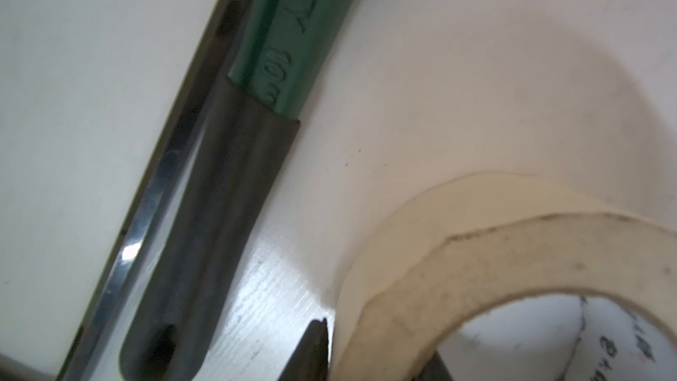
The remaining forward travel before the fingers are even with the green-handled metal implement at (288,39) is 2 cm.
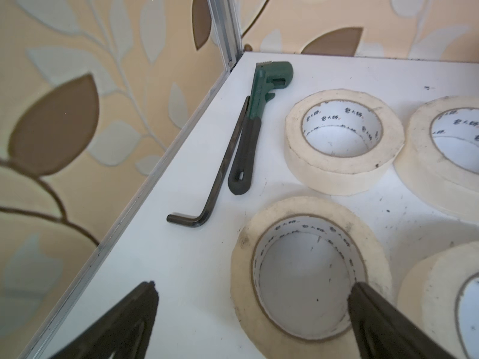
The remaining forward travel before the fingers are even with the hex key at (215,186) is 14 cm.
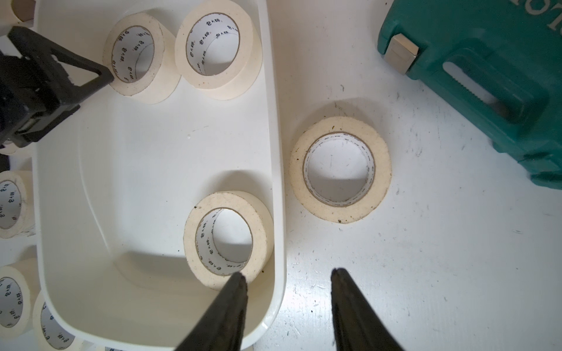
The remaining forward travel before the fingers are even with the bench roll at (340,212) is 12 cm.
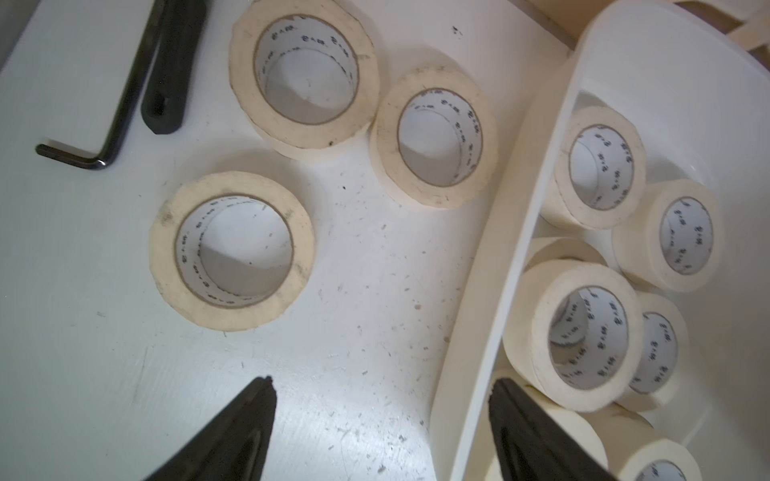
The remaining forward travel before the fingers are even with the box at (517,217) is 12 cm.
